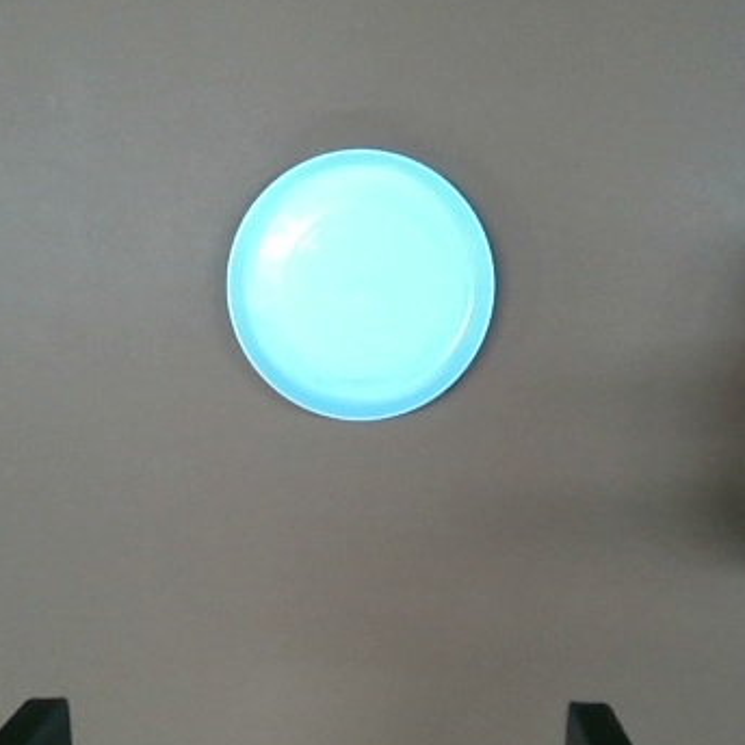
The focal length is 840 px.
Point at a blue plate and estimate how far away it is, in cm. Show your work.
Location: (362, 282)
Opposite edges: (360, 150), (360, 421)
Span in pixels = 421 − 150 = 271 px
Real span ≈ 18.6 cm
Distance from the camera = focal length × real span ÷ span in pixels = 840 × 18.6 ÷ 271 = 57.7 cm
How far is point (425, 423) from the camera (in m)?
0.61
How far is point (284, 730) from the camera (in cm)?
65.9
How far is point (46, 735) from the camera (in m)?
0.14
